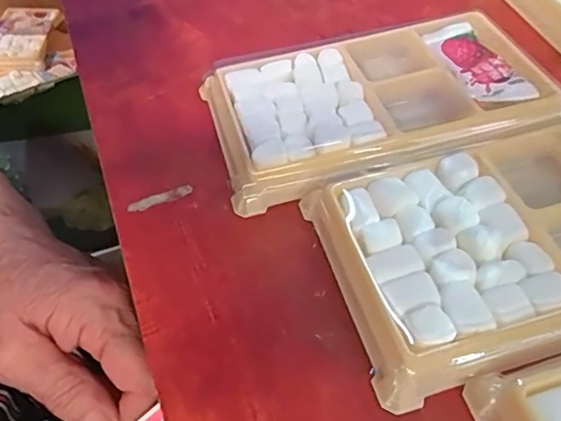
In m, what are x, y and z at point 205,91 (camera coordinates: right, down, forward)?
(-0.033, -0.053, 0.236)

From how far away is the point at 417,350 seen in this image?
0.143 metres

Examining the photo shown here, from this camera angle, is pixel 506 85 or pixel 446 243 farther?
pixel 506 85

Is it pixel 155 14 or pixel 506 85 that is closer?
pixel 506 85

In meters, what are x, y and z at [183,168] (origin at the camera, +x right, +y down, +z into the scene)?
(-0.039, -0.017, 0.211)

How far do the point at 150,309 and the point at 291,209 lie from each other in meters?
0.060

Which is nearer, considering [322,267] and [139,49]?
[322,267]

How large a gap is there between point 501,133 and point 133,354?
0.557ft

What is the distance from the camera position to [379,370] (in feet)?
0.491

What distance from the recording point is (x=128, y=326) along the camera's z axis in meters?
0.223

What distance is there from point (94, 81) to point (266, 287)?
146 millimetres

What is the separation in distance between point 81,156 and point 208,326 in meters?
0.407

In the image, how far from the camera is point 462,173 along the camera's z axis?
0.181m

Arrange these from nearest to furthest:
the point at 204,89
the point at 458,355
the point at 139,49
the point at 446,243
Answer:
the point at 458,355
the point at 446,243
the point at 204,89
the point at 139,49

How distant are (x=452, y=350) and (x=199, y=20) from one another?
8.51 inches

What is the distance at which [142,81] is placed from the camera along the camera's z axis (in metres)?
0.250

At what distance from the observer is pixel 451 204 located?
0.172 metres

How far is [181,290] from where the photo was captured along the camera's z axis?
0.175 m

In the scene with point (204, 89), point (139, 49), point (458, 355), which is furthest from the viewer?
point (139, 49)

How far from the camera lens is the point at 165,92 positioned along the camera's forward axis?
24.3cm

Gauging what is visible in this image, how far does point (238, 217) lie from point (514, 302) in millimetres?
95

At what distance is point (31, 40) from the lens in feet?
2.132

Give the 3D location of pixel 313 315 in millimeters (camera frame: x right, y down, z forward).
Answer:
(10, 33, 166)
